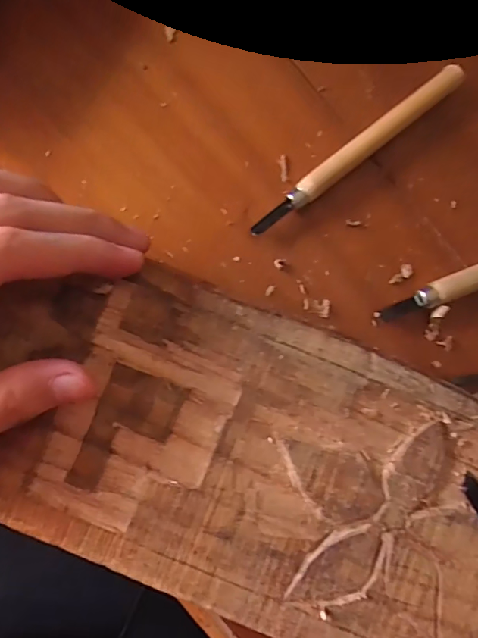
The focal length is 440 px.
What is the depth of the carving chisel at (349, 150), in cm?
21.4
